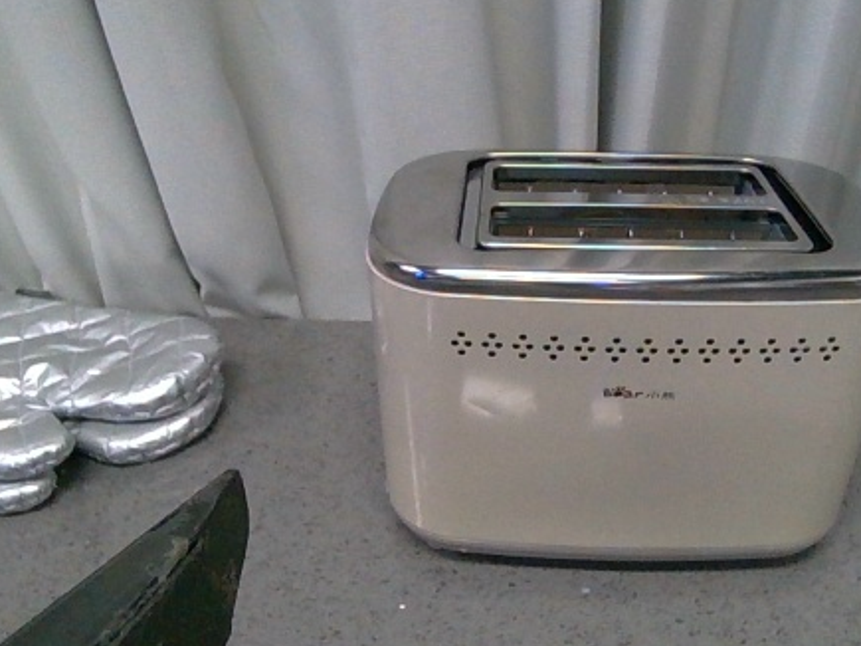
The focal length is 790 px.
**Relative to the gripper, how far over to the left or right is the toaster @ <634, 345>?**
right: 5.3 cm

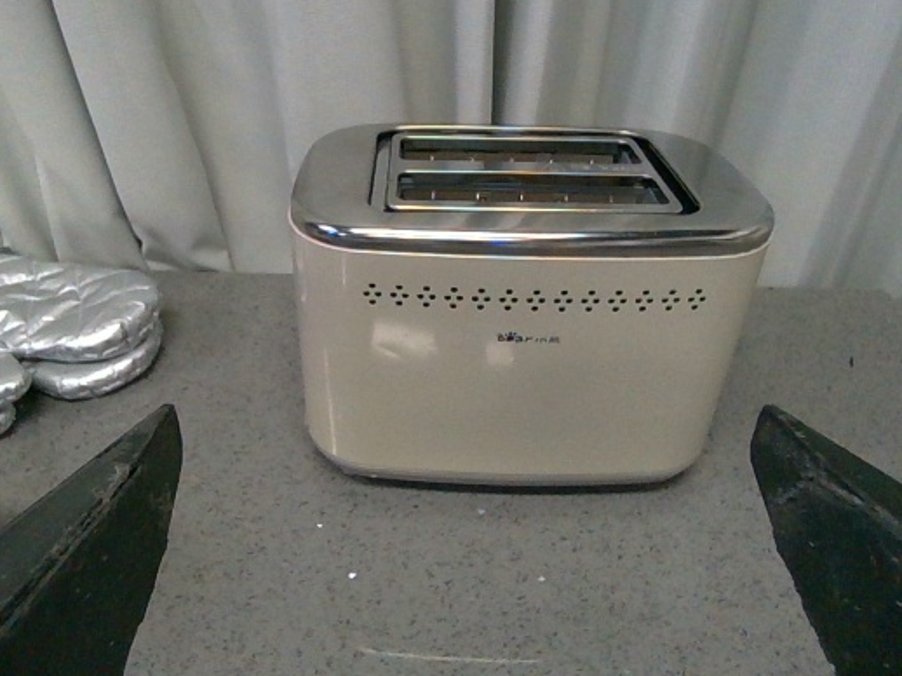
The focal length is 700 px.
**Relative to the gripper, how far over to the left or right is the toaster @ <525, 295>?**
right: 5.5 cm

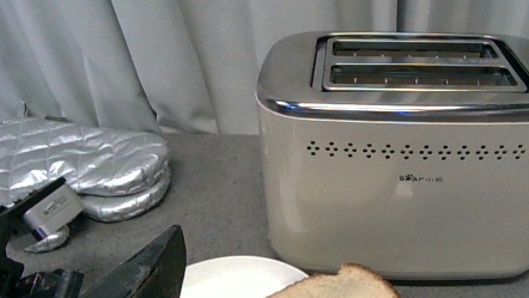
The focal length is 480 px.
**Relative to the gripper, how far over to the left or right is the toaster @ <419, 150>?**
right: 5.3 cm

